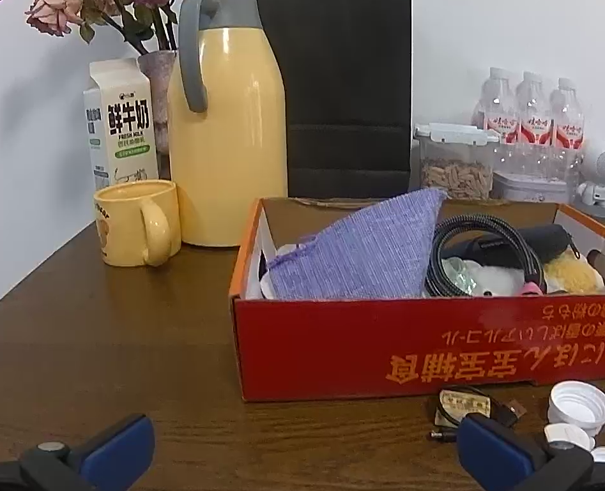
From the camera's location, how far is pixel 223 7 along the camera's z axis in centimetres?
48.0

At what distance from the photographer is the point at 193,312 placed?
0.396m

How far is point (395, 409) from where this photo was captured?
27.1cm

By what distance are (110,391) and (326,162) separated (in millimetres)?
454

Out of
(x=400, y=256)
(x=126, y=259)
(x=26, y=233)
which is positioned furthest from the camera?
(x=26, y=233)

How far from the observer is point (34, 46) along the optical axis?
70.2cm

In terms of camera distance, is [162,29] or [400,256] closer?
[400,256]

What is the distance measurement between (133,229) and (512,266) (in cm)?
36.7

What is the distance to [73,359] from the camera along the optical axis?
32.6 centimetres

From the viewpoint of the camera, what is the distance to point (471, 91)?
0.724 metres

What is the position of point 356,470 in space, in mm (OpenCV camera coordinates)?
(28, 115, 225)

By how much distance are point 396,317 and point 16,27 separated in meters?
0.841

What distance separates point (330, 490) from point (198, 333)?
7.34 inches

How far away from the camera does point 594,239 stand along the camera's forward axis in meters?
0.402

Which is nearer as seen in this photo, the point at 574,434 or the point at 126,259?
the point at 574,434

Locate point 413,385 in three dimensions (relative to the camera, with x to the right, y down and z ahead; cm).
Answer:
(6.7, 8.4, 27.6)

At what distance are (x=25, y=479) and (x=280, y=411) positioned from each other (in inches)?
8.27

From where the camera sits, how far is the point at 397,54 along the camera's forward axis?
1.974ft

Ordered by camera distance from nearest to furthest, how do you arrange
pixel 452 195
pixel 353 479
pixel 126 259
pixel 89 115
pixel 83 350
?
1. pixel 353 479
2. pixel 83 350
3. pixel 126 259
4. pixel 89 115
5. pixel 452 195

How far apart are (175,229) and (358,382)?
327mm

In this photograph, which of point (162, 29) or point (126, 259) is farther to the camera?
point (162, 29)

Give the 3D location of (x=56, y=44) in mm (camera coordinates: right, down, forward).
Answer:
(-424, -362, 702)

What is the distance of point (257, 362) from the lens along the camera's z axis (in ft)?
0.873
